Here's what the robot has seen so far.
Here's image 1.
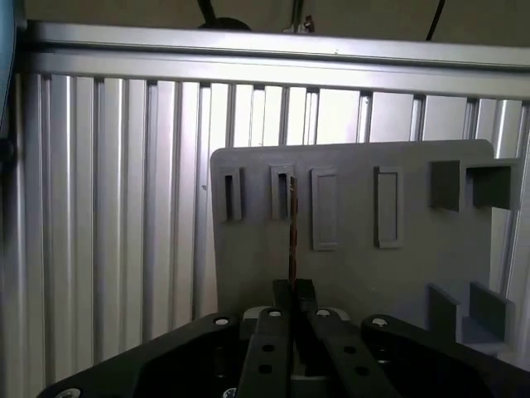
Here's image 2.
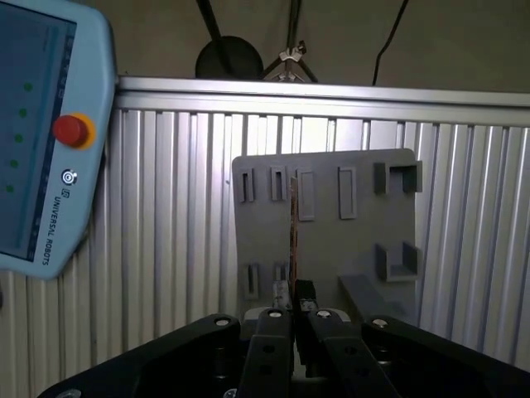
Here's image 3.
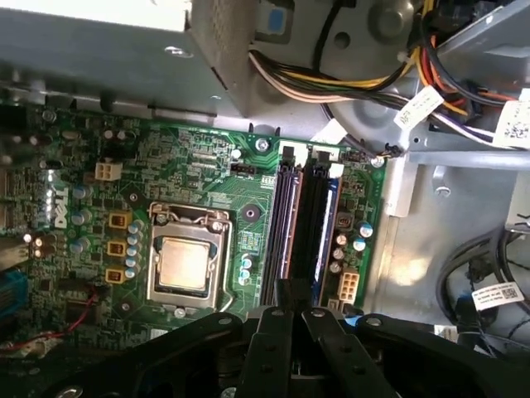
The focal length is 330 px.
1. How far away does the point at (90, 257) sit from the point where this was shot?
around 214 millimeters
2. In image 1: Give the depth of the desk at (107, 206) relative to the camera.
around 251 millimeters
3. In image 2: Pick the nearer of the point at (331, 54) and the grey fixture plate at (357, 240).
the grey fixture plate at (357, 240)
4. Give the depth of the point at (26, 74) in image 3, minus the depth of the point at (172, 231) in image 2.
-242 millimeters
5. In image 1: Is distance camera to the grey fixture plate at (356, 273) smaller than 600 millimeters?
yes
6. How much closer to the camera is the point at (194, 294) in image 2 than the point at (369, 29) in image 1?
651 millimeters
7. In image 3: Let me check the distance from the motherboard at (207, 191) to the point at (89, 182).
around 74 millimeters
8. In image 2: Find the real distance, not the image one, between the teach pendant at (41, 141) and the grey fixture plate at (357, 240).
around 361 millimeters
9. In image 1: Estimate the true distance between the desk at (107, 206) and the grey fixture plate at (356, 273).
around 196 millimeters
